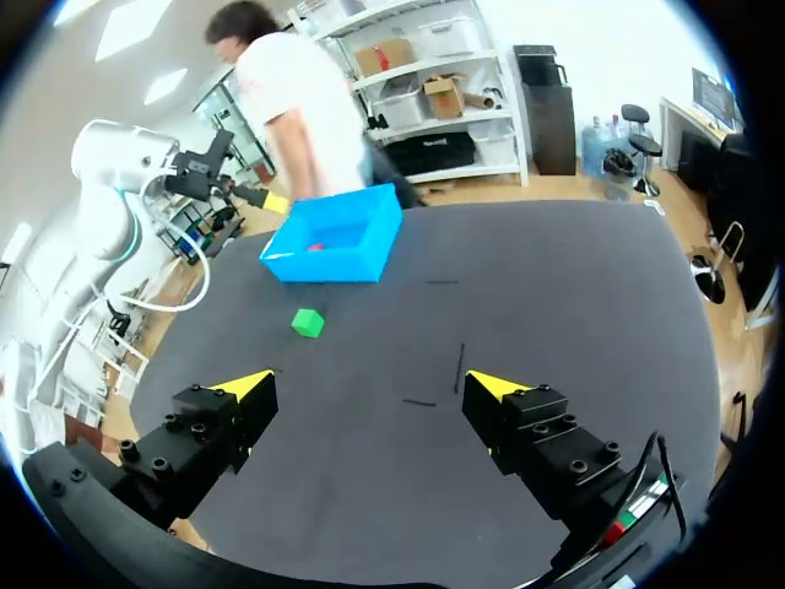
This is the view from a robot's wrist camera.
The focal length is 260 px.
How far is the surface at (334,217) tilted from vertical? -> 5°
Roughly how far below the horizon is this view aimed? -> 47°
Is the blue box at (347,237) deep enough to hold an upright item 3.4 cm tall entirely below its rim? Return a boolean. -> true
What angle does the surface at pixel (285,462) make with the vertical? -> 90°
